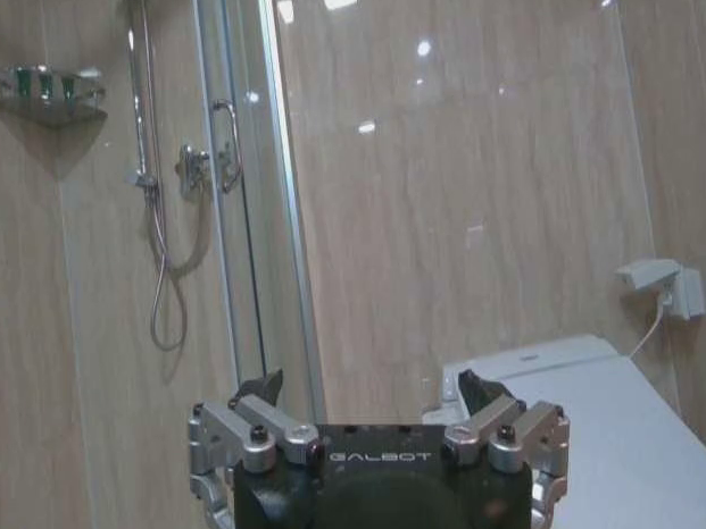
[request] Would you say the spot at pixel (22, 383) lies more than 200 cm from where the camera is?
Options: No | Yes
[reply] No
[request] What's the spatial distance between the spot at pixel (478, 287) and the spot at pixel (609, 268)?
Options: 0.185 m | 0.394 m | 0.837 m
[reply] 0.394 m
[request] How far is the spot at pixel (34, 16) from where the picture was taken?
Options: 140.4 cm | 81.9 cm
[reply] 140.4 cm
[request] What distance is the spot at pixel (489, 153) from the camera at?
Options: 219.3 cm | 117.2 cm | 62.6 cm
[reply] 117.2 cm
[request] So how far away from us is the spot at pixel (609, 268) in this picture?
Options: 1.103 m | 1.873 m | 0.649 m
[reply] 1.103 m
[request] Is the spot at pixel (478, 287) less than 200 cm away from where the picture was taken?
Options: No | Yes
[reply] Yes
